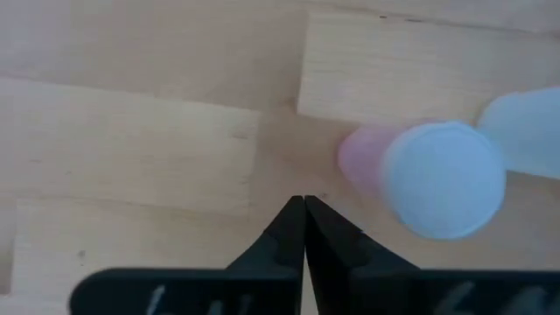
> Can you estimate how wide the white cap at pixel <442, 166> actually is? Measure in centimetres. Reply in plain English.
The real width of the white cap at pixel <442, 166> is roughly 2.7 cm.
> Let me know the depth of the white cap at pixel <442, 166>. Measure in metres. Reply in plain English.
The camera sees the white cap at pixel <442, 166> at a depth of 0.062 m.
